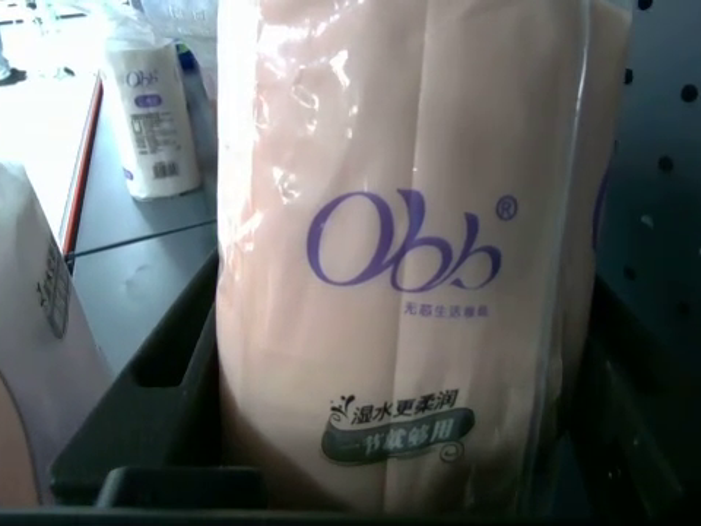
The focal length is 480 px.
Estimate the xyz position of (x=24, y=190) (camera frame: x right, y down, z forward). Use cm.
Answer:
(-10.5, -2.3, 15.2)

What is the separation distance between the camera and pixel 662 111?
7.04 inches

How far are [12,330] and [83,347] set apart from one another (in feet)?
0.147

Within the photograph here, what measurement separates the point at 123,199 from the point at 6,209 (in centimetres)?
40.4

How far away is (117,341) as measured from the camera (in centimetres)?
34.8

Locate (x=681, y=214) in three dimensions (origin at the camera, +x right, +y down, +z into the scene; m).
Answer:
(0.127, -0.019, 0.182)

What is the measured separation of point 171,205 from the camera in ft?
1.648

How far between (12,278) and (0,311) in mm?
13

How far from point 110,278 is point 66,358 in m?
0.280

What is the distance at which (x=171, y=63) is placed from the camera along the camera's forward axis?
457 millimetres

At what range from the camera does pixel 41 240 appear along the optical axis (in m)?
0.156

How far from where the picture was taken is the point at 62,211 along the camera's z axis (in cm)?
49.0

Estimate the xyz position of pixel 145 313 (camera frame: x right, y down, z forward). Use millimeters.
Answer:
(-160, 39, 372)

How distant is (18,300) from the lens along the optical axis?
13.4 centimetres

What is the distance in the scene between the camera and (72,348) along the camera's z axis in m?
0.161

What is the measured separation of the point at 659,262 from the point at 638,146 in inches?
1.88

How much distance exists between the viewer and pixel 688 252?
18.3 cm

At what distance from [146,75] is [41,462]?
40.7cm

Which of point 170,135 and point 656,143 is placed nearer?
point 656,143
